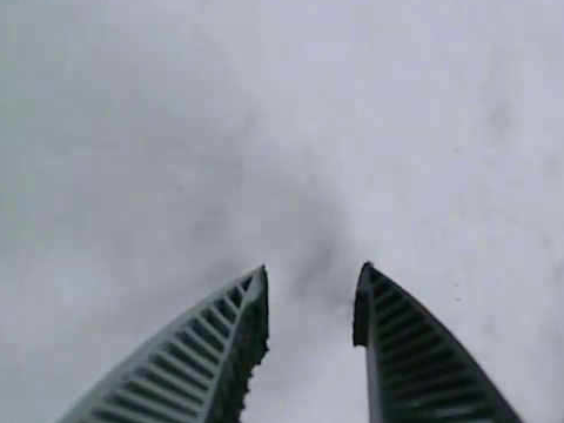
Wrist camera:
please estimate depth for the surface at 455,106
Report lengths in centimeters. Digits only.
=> 12
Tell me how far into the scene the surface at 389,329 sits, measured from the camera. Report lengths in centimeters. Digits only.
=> 10
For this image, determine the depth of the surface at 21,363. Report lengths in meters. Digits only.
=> 0.14
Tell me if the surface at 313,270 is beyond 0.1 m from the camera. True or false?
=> true
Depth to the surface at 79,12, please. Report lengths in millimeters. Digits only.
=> 117
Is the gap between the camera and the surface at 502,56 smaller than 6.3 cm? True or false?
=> false
